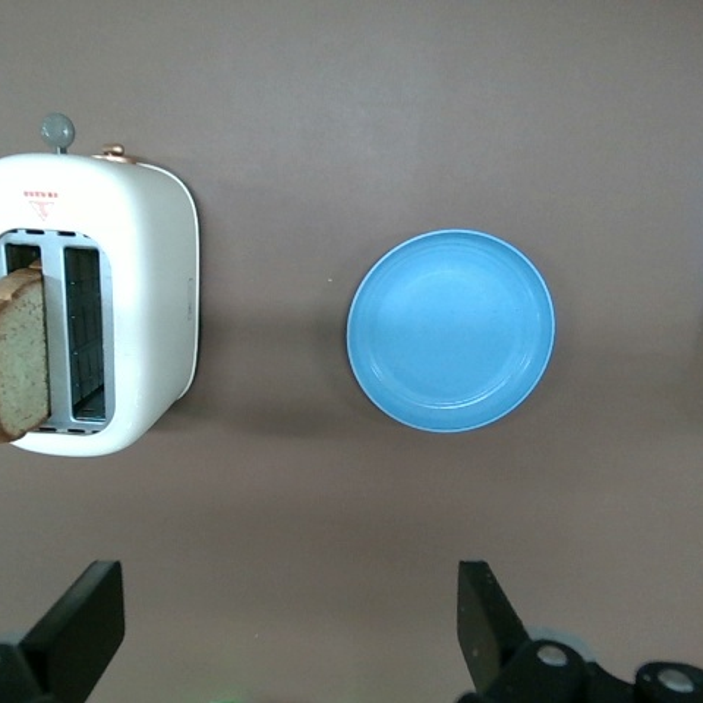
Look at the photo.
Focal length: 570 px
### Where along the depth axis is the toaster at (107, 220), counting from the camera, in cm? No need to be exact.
39cm

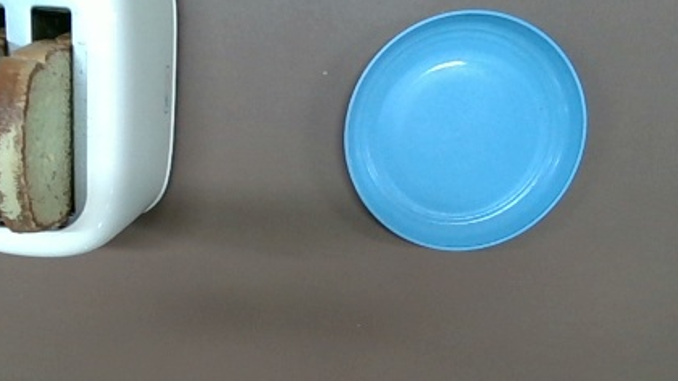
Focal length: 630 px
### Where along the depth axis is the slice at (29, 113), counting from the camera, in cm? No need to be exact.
33cm

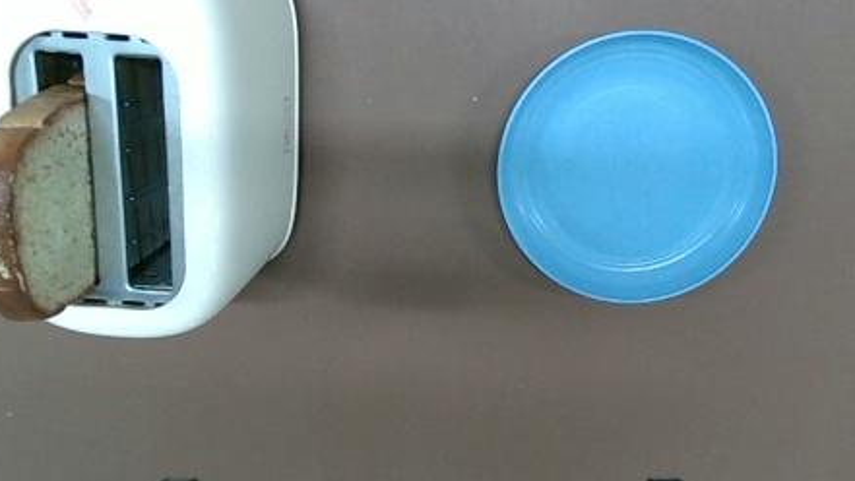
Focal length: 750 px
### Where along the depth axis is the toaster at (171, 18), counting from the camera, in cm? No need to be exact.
38cm

